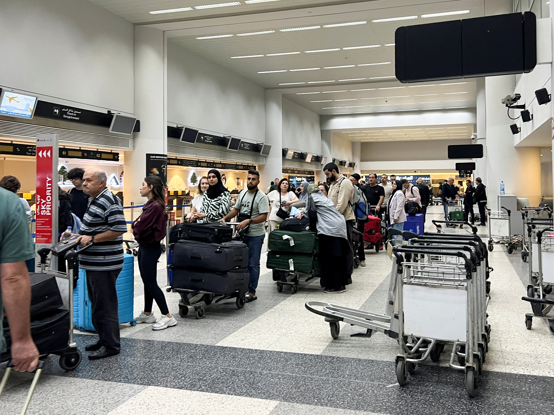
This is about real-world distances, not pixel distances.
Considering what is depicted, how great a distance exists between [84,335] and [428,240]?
3.37 meters

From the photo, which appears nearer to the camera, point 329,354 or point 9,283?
point 9,283

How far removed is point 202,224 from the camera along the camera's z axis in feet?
18.2

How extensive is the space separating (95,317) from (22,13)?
830 centimetres

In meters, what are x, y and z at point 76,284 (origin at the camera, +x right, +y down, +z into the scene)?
(-1.99, 0.77, 4.88)

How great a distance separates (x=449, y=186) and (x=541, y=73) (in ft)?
40.5

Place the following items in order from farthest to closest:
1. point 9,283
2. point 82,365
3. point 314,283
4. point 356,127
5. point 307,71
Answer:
point 356,127
point 307,71
point 314,283
point 82,365
point 9,283

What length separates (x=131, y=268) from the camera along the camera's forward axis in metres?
5.17

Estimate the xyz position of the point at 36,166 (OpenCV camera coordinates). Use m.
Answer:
(-2.12, -0.36, 4.34)

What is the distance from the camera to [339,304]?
19.6ft

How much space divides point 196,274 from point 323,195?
2.17 metres

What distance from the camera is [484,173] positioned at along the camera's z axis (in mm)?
18436

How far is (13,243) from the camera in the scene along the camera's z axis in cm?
181

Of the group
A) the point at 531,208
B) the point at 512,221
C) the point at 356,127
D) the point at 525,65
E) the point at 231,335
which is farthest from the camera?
the point at 356,127

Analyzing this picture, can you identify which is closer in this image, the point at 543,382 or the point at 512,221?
the point at 543,382

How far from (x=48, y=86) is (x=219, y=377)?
9201mm

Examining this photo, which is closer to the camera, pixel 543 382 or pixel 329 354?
pixel 543 382

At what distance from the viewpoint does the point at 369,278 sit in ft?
25.5

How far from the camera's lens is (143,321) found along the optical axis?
526cm

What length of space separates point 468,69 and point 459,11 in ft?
35.7

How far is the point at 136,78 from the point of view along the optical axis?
1330 cm

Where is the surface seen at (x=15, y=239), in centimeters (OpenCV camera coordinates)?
(-96, 12, 181)

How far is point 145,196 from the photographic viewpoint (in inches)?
202
